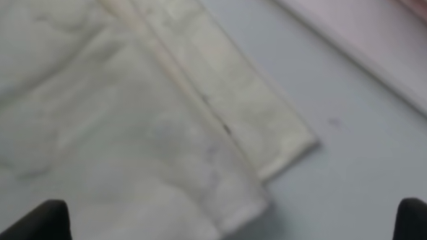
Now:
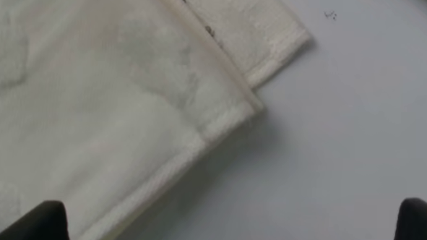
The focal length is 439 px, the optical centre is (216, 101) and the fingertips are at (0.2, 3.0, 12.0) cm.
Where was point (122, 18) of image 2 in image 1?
[153, 117]
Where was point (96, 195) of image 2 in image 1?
out of view
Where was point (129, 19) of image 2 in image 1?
[159, 119]
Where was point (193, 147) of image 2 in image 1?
[209, 239]
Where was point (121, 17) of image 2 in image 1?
[152, 117]
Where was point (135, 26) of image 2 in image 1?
[165, 125]
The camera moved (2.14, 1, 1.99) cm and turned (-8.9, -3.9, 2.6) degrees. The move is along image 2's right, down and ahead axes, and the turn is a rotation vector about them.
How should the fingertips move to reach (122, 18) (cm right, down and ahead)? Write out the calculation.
In image 1: (153, 117)
Lens distortion: small
With the camera's turn undone = (153, 117) rotated by (8.9, 3.9, -2.6) degrees = (182, 51)
Disparity in x = 182 − 122 = 60 px
Pixels from centre = 182 − 216 = -34 px
Depth = (focal length × move right − pixels from centre × move ahead) ÷ disparity = (439 × 2.14 − (-34) × 1.99) ÷ 60 = (939.46 − (-67.66)) ÷ 60 = 1007.12 ÷ 60 = 16.8 cm
Right of the camera = (x − centre x) × depth ÷ focal length = (122 − 216) × 16.8 ÷ 439 = -3.6 cm
Down from the camera = (y − centre y) × depth ÷ focal length = (18 − 101) × 16.8 ÷ 439 = -3.2 cm
Offset = (right, down, depth) − fingertips = (-3.6, -3.2, 16.8) − (0.2, 3.0, 12.0) = (-3.8, -6.2, 4.8) cm
Between the fingers? no
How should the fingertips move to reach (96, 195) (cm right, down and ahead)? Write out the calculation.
In image 1: out of view, so can't triangulate
Depth ≈ 17.4 cm
Right of the camera = (x − centre x) × depth ÷ focal length = (96 − 216) × 17.4 ÷ 439 = -4.8 cm
Down from the camera = (y − centre y) × depth ÷ focal length = (195 − 101) × 17.4 ÷ 439 = 3.7 cm
Offset = (right, down, depth) − fingertips = (-4.8, 3.7, 17.4) − (0.2, 3.0, 12.0) = (-5.0, 0.7, 5.4) cm
Between the fingers? no
